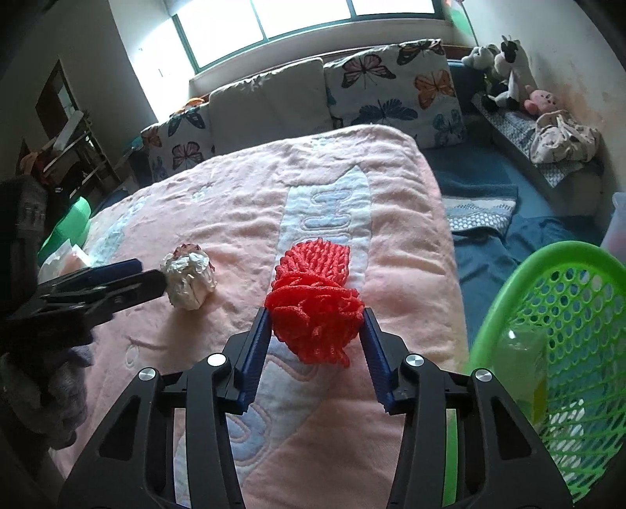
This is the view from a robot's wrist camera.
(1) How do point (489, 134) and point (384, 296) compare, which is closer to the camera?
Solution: point (384, 296)
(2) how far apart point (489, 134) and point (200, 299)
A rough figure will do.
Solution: roughly 120 centimetres
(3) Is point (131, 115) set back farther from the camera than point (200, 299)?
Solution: yep
